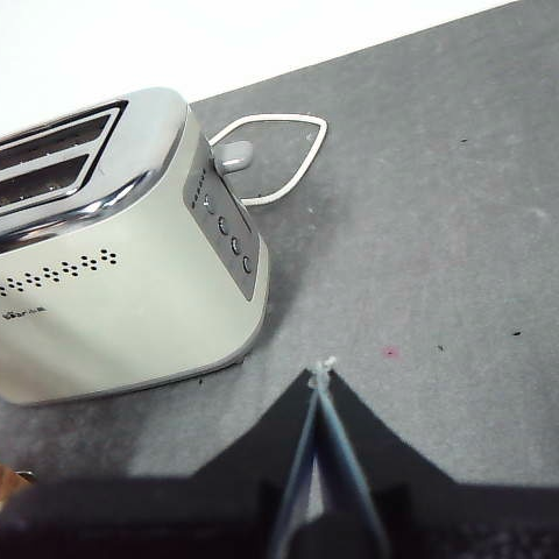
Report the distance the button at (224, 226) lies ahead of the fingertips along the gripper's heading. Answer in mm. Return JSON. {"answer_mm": 253}
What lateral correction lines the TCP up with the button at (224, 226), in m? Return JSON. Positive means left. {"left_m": 0.074}
